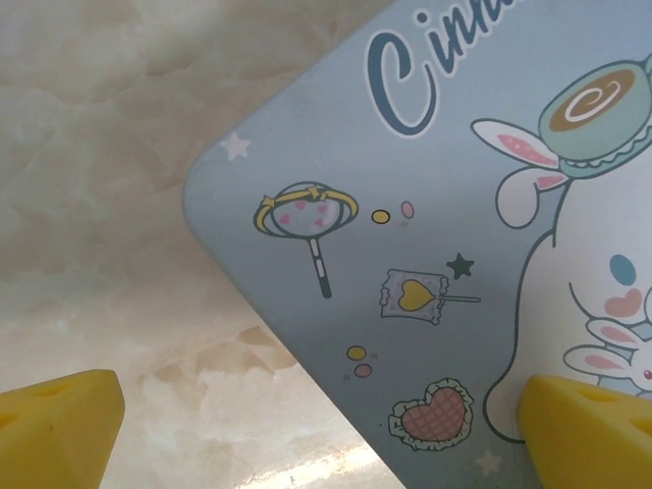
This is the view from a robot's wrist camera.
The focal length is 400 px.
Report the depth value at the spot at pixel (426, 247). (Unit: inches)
Roughly 4 inches from the viewpoint.
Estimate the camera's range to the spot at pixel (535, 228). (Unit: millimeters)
I'd say 92 millimeters.
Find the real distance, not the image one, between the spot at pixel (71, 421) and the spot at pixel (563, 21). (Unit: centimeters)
My estimate is 14 centimeters.
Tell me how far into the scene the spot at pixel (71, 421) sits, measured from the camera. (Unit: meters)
The spot at pixel (71, 421) sits about 0.08 meters away.
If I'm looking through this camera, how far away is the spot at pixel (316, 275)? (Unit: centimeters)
Approximately 9 centimeters.
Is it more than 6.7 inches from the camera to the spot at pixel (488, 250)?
No
